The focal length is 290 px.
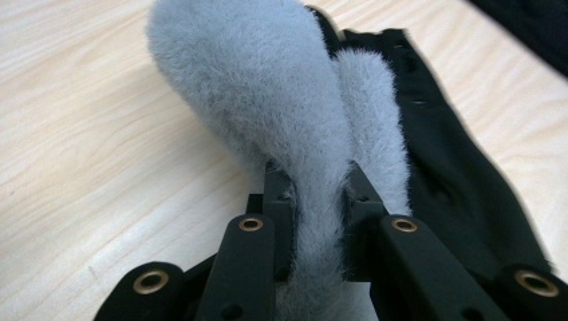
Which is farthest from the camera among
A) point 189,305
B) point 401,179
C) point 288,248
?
point 401,179

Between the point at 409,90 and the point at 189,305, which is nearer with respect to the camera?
the point at 189,305

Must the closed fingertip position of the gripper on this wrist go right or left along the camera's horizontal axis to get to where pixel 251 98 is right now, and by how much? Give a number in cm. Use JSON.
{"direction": "left", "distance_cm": 2.0}

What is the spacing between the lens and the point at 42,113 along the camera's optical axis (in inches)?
6.85

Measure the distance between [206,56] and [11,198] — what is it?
5.69 inches

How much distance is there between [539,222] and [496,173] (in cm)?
4.1

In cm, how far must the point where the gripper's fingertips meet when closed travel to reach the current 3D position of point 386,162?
3.2

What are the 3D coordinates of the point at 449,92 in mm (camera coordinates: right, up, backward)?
(120, 49, -210)

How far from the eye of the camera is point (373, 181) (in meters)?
0.112

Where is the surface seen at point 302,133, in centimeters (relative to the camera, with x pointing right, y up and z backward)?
(0.6, 0.9, -9.2)

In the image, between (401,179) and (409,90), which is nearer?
(401,179)

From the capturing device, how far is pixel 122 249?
0.483 ft

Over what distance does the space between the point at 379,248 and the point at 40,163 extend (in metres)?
0.184

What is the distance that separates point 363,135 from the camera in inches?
4.61

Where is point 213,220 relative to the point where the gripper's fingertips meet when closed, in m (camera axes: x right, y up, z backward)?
(-0.048, -0.025, -0.044)

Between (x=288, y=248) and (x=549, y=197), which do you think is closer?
(x=288, y=248)

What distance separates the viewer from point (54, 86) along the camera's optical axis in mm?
182

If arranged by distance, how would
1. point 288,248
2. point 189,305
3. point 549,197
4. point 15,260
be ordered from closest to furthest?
point 189,305
point 288,248
point 15,260
point 549,197

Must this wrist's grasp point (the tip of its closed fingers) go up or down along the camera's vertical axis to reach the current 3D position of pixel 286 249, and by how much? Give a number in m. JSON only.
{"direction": "down", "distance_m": 0.017}

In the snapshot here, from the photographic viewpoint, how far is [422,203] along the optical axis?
0.159m

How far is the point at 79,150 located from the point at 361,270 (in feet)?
0.549

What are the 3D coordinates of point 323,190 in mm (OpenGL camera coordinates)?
(12, -9, -90)

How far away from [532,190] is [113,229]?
0.816ft

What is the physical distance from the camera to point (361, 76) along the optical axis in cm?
12.4

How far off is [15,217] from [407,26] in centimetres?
29.0

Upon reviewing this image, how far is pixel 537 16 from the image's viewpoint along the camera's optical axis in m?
0.248

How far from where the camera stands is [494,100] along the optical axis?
21.0 centimetres
